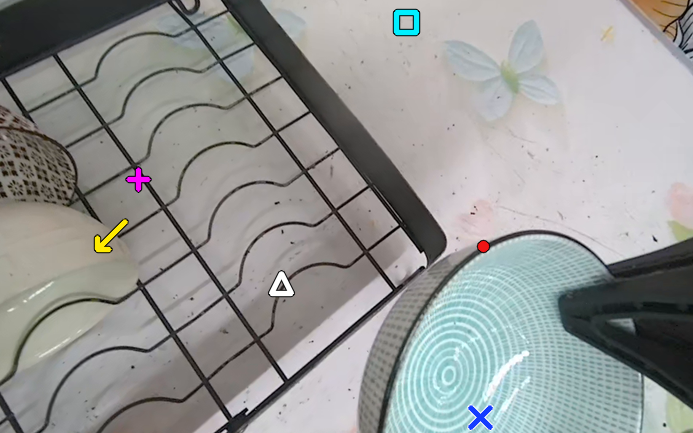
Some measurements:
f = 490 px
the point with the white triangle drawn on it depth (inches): 14.0
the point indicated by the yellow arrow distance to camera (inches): 10.2
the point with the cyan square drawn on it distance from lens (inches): 17.3
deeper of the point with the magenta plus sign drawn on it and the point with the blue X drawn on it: point with the magenta plus sign drawn on it
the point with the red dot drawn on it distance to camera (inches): 6.0
